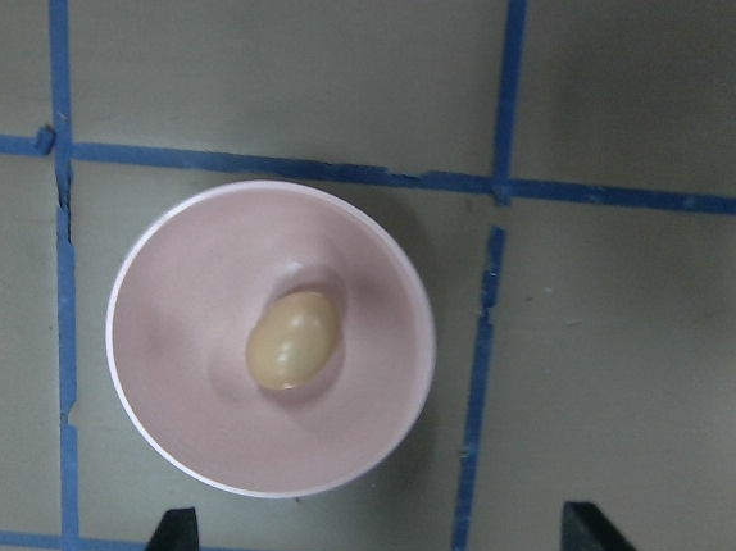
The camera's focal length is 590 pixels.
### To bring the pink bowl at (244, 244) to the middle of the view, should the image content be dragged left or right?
right

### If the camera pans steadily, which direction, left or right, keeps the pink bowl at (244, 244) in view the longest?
left

